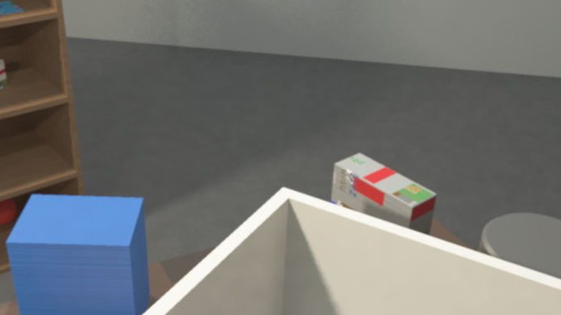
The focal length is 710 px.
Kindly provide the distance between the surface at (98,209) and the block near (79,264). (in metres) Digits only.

0.04

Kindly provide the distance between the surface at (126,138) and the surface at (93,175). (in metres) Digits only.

0.26

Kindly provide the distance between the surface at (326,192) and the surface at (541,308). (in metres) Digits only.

1.85

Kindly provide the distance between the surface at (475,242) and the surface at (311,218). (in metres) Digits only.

1.69

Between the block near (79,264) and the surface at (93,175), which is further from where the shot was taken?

surface at (93,175)

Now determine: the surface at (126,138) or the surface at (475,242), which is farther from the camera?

surface at (126,138)

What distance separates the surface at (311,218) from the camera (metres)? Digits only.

0.42

